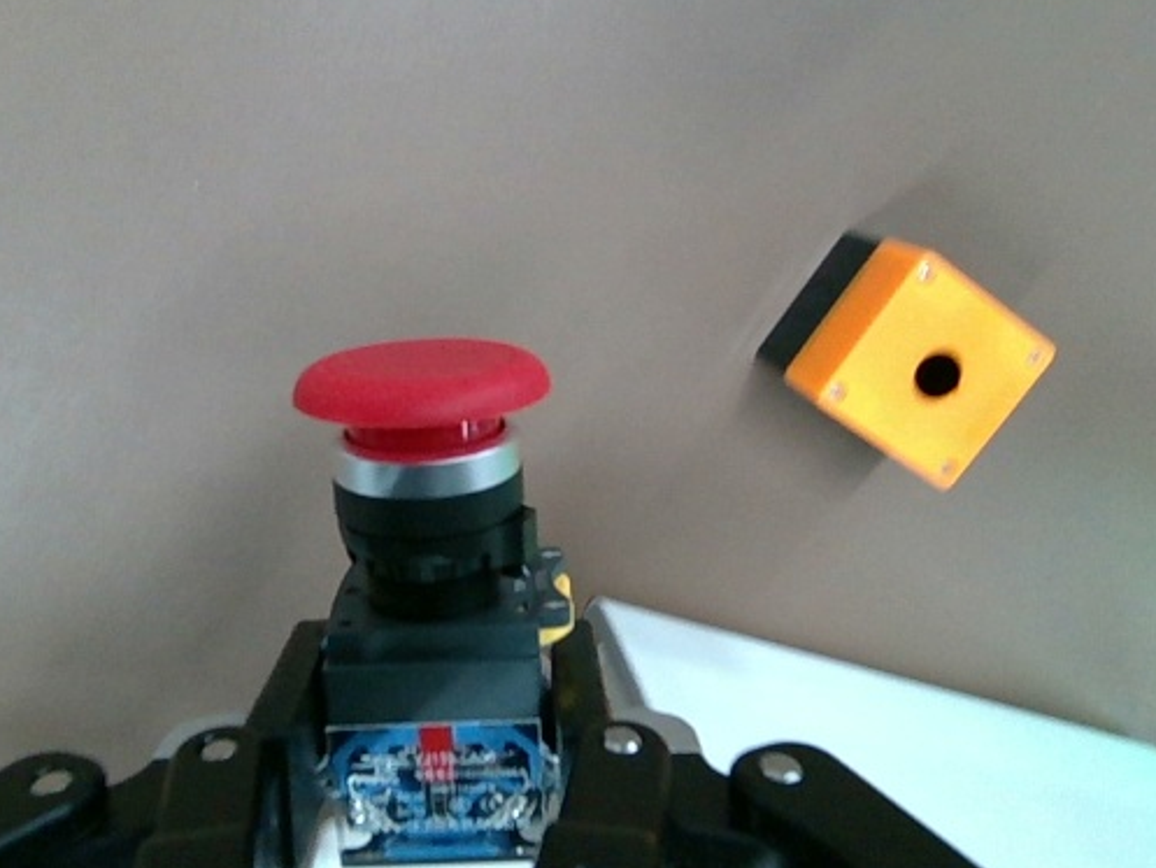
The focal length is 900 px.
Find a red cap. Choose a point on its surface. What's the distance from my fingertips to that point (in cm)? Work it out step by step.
Where the fingertips would meet: at (441, 666), depth ≈ 16.4 cm
Red cap: at (410, 399), depth ≈ 13.3 cm
Ahead = object depth - fingertip depth = 13.3 - 16.4 = -3.1 cm
Right of the fingertips ≈ -0.3 cm
Down from the fingertips ≈ -5.1 cm
Straight-line distance = √(ahead² + right² + down²) = √((-3.1)² + (-0.3)² + (-5.1)²) = 6.0 cm
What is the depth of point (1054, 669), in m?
0.496
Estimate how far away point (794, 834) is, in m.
0.097
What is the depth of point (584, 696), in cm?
13.0
